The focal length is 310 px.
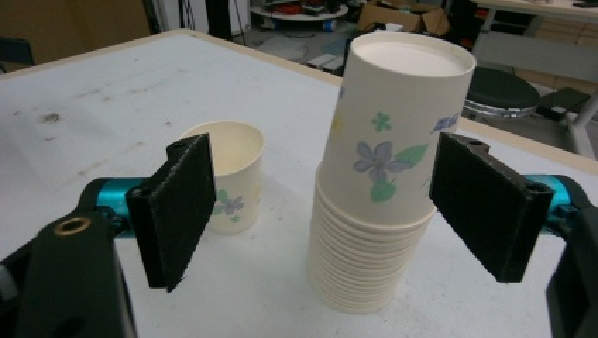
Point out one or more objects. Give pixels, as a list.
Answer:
- single cup (230, 172)

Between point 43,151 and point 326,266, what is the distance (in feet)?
1.182

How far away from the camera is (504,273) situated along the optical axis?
0.234ft

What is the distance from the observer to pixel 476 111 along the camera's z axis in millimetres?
985

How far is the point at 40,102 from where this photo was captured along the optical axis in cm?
43.8

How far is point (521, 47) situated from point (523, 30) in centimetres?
28.0

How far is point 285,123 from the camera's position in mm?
417

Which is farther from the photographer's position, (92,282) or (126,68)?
(126,68)

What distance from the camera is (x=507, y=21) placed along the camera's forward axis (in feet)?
5.547

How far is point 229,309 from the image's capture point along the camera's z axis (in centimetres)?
22.2

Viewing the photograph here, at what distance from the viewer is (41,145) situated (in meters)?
0.361

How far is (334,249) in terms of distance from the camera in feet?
0.611

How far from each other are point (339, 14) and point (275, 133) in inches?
108.59

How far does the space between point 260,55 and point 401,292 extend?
51.0 cm

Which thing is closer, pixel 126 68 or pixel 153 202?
pixel 153 202

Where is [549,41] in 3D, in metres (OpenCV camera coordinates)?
(1.185, -0.602, 1.440)

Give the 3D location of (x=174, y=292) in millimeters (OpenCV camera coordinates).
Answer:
(-94, 94, 231)

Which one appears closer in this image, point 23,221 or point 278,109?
point 23,221
